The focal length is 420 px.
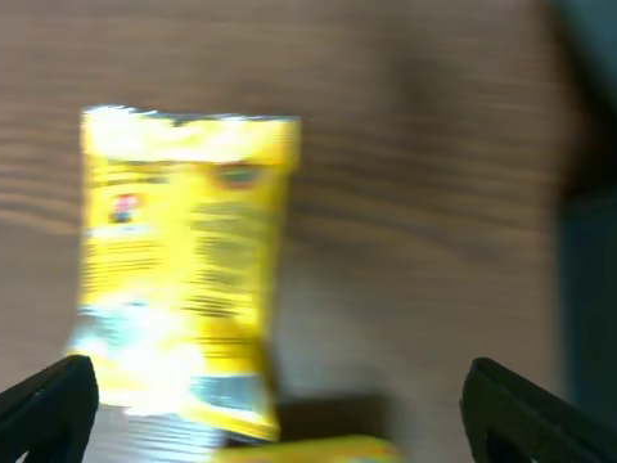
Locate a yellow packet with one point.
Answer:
(183, 257)

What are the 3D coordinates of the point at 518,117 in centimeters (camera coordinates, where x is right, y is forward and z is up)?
(11.9, 24.6, 6.5)

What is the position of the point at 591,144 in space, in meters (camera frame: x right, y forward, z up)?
(0.158, 0.244, 0.049)

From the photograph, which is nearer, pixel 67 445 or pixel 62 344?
pixel 67 445

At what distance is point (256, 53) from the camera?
0.252 meters

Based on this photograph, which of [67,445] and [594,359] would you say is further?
[594,359]

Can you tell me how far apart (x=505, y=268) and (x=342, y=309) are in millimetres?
91

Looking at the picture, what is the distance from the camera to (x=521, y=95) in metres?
0.248

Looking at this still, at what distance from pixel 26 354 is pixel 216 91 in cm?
19.0

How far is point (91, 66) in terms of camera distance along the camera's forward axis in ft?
0.823

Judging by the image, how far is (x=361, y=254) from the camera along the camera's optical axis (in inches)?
9.27

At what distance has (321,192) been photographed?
0.787ft

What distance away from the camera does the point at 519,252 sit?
0.236 meters

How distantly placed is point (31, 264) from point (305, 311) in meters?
0.164

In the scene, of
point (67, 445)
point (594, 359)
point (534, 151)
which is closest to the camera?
point (67, 445)

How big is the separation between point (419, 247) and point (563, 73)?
132mm

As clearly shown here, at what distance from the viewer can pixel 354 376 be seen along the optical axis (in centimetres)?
22.7

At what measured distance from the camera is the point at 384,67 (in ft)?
0.822
